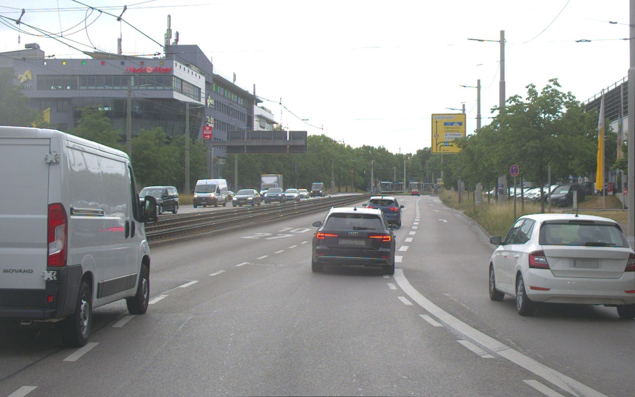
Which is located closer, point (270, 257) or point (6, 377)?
point (6, 377)

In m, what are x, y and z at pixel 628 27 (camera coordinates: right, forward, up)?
(8.09, 29.32, 4.28)

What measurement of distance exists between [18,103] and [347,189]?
191 ft

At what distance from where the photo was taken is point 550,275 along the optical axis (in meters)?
14.9

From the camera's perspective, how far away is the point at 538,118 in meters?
42.5

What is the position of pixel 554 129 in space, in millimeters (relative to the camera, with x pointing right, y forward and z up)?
(9065, 43051, 2441)

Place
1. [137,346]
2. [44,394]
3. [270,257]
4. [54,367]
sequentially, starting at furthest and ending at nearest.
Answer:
[270,257]
[137,346]
[54,367]
[44,394]

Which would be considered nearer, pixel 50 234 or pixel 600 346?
pixel 50 234

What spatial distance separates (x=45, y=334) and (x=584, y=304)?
7.55 m

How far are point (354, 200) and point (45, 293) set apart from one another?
13.4m

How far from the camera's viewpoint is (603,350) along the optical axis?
1289 cm

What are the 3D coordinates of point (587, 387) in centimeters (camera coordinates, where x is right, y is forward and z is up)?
(239, 997, -169)

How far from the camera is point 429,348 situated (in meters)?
12.8

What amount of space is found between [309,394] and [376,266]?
531 inches

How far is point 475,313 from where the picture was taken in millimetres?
17238

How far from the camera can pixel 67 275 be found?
10513mm

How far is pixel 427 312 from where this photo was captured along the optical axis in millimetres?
17112

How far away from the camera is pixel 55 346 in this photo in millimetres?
10735

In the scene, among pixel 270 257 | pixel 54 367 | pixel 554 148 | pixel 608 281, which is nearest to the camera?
pixel 54 367

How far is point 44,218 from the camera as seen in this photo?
10296 millimetres

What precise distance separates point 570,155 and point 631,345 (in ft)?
93.1

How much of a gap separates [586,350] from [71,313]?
19.2 feet

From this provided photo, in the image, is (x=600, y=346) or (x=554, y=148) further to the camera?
(x=554, y=148)
